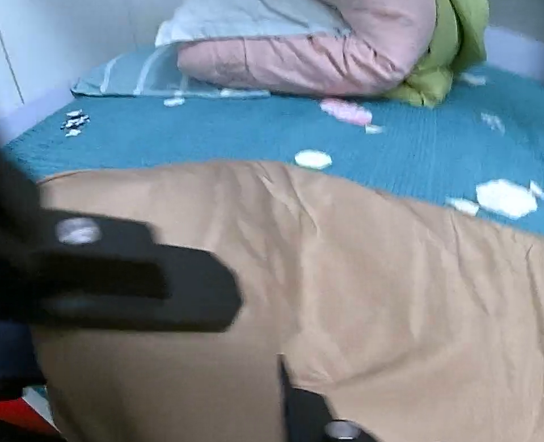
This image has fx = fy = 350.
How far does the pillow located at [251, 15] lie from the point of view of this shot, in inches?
21.8 in

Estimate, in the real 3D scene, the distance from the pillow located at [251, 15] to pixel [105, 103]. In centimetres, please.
38.7 cm

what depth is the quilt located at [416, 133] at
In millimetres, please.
479 mm

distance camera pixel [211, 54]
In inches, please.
23.1 in

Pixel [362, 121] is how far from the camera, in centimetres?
51.1 cm

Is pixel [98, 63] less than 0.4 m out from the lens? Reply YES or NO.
NO

